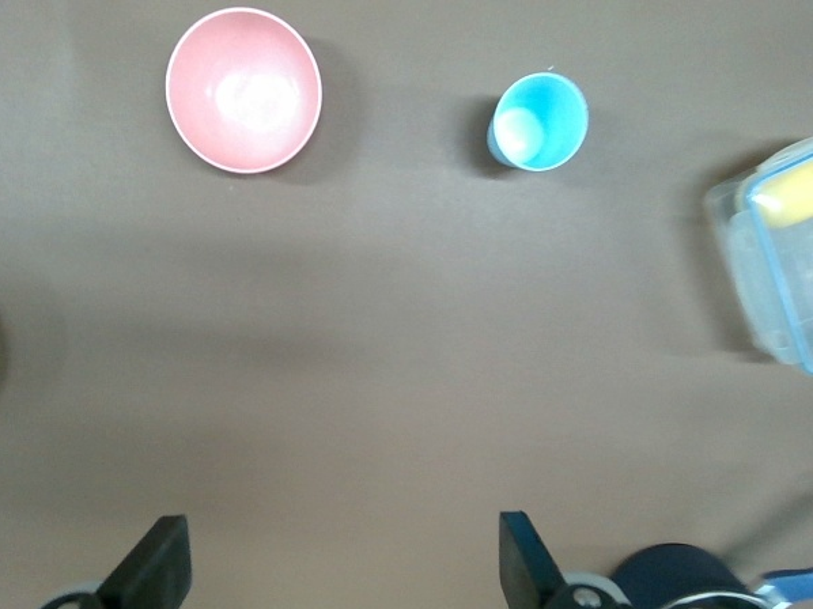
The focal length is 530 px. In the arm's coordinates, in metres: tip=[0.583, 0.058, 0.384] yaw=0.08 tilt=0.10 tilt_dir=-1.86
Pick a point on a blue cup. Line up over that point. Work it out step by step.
Blue cup: pixel (536, 132)
Where the gripper would land: (380, 308)
Offset right in the picture ≈ 0.152 m
Offset up in the picture ≈ 0.169 m
Picture right, in the arm's axes = (cos(yaw), sin(yaw)) = (cos(0.08), sin(0.08)) = (0.997, 0.080)
Picture up, in the arm's axes = (-sin(yaw), cos(yaw)) = (-0.080, 0.997)
Move = offset right · picture right + offset up · picture up = 0.152 · (0.997, 0.080) + 0.169 · (-0.080, 0.997) = (0.138, 0.181) m
Goal = tip + move = (0.583, 0.058) + (0.138, 0.181) = (0.721, 0.239) m
Length of the move = √(0.138² + 0.181²) = 0.228 m
Lined up already (within 0.02 m)? 0.228 ≥ 0.02, so no
